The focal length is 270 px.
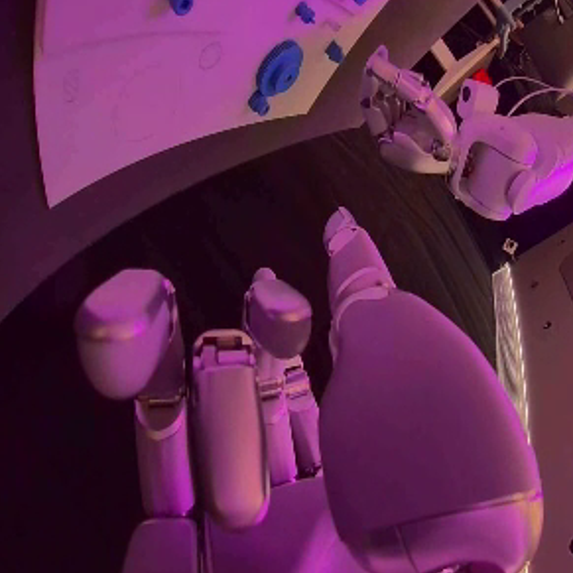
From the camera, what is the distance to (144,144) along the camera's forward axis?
9.17 inches

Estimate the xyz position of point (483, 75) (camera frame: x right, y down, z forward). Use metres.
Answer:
(1.362, -1.317, 1.385)

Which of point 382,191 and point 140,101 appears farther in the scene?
point 382,191

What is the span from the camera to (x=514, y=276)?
1.98 meters

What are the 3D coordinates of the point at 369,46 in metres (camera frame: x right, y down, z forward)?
(0.126, -0.340, 0.382)

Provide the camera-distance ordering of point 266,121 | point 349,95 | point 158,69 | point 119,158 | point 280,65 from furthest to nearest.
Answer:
point 349,95 → point 266,121 → point 280,65 → point 119,158 → point 158,69

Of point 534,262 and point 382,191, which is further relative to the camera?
point 534,262

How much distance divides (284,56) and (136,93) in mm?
159

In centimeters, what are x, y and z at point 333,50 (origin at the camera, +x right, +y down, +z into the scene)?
(5.2, -26.0, 31.0)

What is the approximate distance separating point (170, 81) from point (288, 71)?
0.14 metres

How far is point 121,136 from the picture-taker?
0.658 feet

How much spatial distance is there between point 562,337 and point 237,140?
220.8cm

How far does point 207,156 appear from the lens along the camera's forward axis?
1.145 ft

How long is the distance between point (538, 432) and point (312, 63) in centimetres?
183.4

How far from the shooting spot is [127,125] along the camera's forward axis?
19.7cm

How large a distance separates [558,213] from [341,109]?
112.26 inches

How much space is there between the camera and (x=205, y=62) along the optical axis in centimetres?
20.8

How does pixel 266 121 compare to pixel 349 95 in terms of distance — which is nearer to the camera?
pixel 266 121

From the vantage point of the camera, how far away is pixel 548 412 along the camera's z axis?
1.00 m

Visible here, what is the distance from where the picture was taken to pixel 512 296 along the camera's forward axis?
6.082 feet

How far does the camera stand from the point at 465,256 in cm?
196.2

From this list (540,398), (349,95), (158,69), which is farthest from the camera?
(540,398)

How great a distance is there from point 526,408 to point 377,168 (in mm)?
1586
